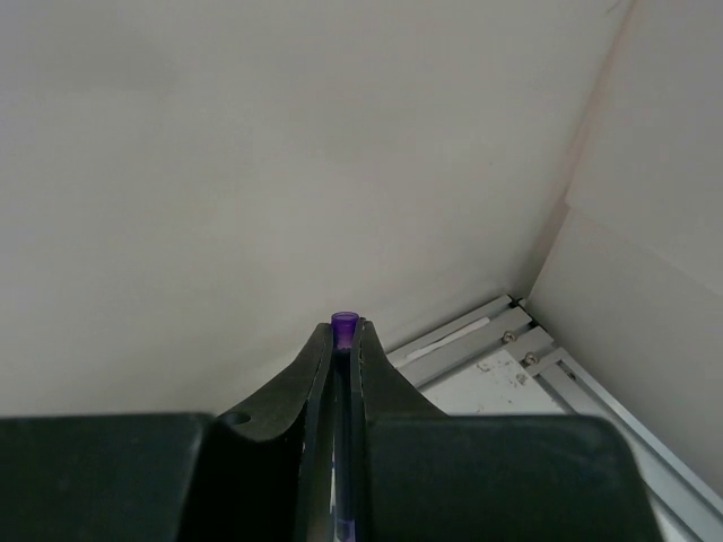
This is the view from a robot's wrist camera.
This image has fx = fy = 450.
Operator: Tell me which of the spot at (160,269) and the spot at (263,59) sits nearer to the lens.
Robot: The spot at (263,59), I think.
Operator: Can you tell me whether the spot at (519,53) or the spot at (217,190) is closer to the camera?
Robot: The spot at (217,190), I think.
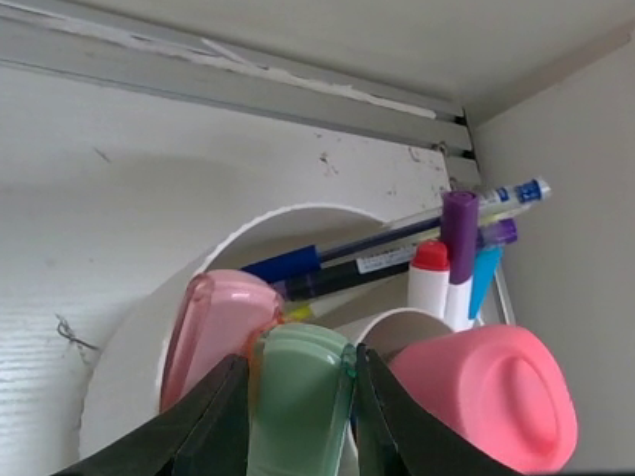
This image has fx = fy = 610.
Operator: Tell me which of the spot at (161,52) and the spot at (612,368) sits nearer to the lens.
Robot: The spot at (161,52), I think.
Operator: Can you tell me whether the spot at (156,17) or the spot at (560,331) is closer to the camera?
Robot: The spot at (156,17), I think.
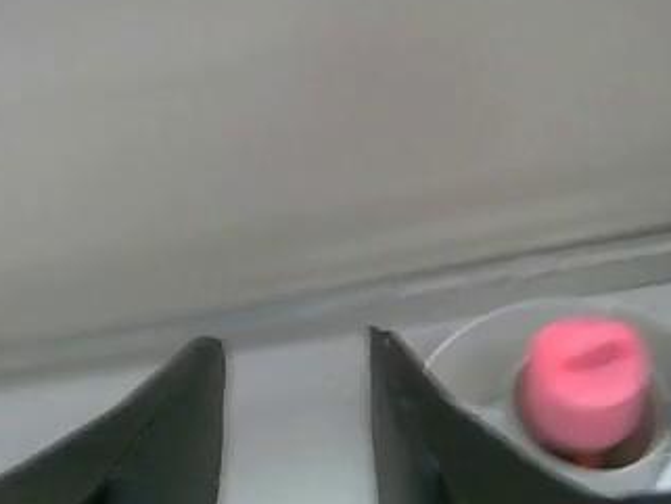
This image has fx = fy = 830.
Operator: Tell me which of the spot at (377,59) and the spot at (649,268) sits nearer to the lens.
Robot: The spot at (377,59), I think.
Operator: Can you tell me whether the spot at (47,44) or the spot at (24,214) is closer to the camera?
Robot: The spot at (47,44), I think.
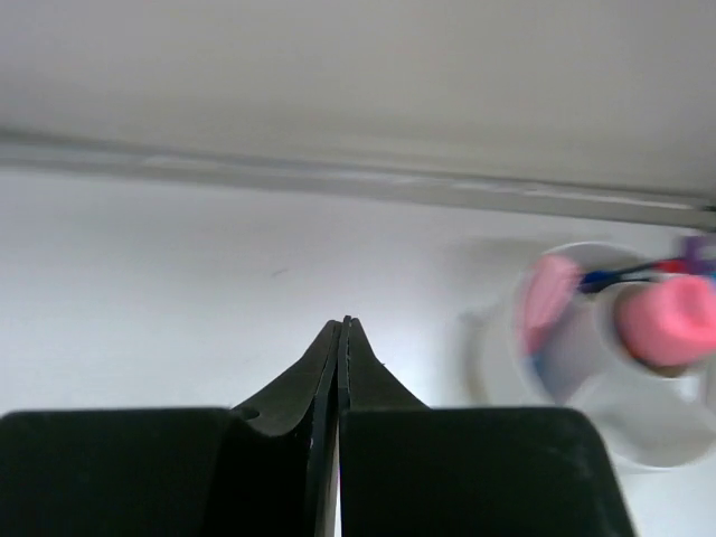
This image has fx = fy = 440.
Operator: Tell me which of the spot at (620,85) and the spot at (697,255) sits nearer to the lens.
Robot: The spot at (697,255), I think.
